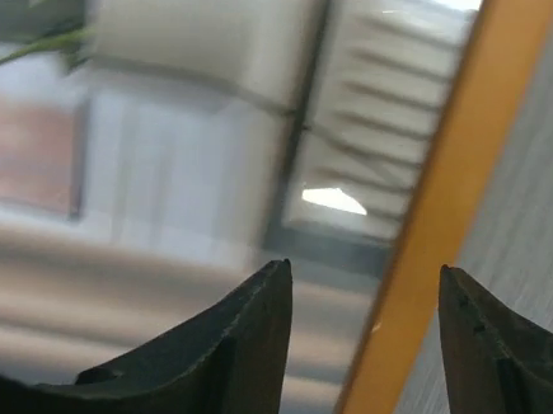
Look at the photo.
1. How far does the spot at (219, 278) lie from the point of view of this shot?
The spot at (219, 278) has a depth from the camera of 20.5cm.
2. From the camera's viewpoint, is the spot at (535, 353) closer in than the spot at (169, 106)? Answer yes or no.
yes
3. camera to the spot at (319, 109) distance pls
The distance between the lens and the spot at (319, 109) is 17.9cm.
